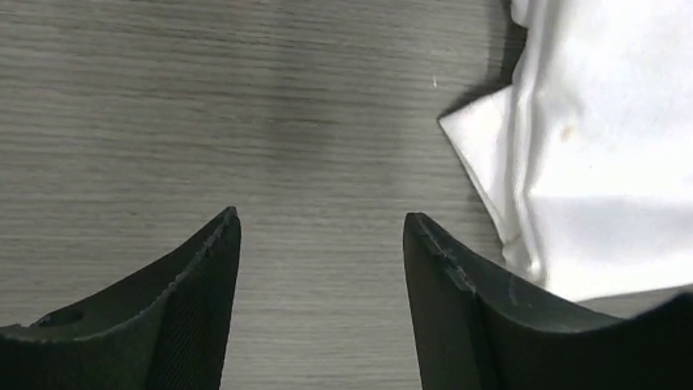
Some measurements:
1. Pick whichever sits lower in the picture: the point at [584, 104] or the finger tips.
The finger tips
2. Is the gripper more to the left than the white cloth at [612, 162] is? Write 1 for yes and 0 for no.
1
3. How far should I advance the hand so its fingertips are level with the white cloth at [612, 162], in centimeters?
Roughly 2.9cm
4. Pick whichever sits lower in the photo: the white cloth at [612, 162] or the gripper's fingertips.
The gripper's fingertips
